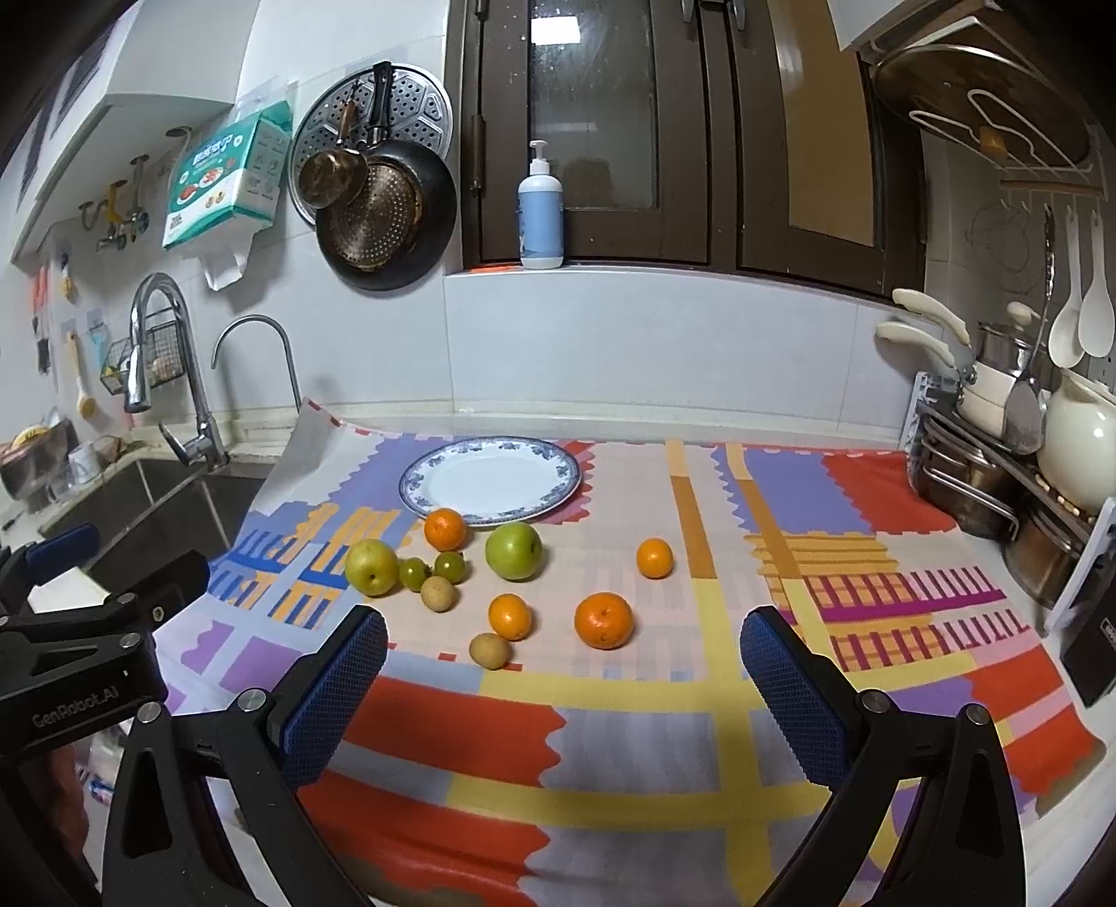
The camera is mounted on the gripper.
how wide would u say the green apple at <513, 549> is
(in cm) 5 centimeters
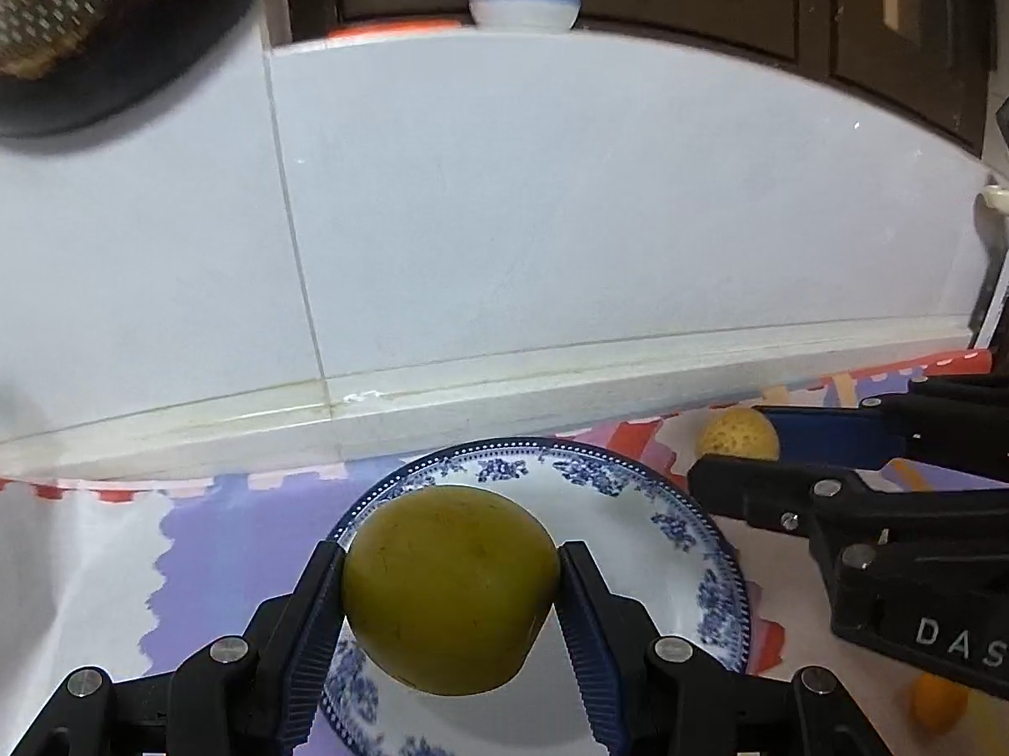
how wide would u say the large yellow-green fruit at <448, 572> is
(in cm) 4 centimeters
